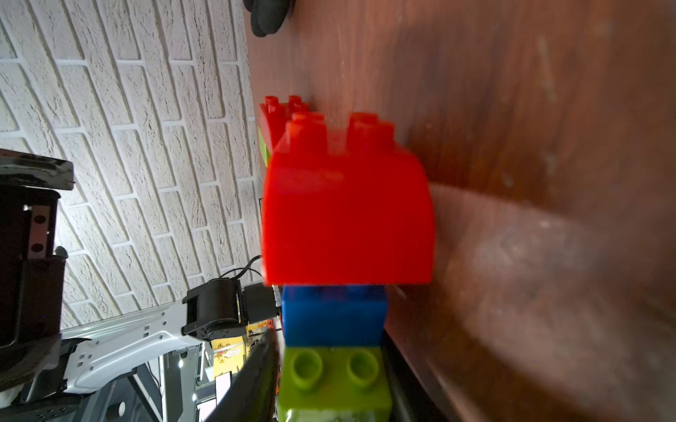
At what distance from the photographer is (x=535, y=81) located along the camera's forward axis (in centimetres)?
4.0

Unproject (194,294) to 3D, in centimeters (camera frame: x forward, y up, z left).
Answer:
(40.5, -14.0, 22.5)

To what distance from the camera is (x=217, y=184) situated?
621 mm

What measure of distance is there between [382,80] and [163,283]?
805 mm

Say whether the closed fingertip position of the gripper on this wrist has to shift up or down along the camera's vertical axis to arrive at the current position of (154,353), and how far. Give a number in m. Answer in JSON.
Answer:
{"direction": "down", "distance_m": 0.175}

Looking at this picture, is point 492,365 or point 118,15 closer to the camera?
point 492,365

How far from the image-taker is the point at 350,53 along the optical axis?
96 millimetres

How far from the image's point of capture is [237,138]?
1.949 feet

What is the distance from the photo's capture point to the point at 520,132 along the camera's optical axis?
0.145 ft

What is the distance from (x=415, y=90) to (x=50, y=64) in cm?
67.2

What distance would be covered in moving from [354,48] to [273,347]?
109 mm

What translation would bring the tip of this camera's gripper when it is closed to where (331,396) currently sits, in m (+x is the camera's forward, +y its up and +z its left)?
(-0.031, 0.002, -0.001)

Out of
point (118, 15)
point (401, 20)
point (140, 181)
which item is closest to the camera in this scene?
point (401, 20)

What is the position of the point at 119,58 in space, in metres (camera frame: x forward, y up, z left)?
(0.458, 0.268, 0.400)

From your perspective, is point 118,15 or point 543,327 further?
point 118,15

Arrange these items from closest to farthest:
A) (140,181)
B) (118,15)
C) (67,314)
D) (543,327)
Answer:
(543,327) < (118,15) < (140,181) < (67,314)

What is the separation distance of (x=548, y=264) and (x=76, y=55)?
691 mm

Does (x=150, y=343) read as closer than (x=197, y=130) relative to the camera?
Yes

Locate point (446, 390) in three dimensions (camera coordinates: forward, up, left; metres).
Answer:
(0.076, -0.055, -0.038)

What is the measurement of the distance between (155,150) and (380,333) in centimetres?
63.9

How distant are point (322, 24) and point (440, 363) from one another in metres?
0.142

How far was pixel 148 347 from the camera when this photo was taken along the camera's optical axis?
381 mm

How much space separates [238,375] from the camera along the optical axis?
71 millimetres

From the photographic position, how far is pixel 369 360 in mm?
70

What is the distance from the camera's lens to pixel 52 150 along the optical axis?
477 millimetres

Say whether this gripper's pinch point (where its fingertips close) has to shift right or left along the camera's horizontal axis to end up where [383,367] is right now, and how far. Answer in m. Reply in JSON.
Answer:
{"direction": "right", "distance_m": 0.017}

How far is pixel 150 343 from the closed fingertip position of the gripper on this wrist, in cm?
42.9
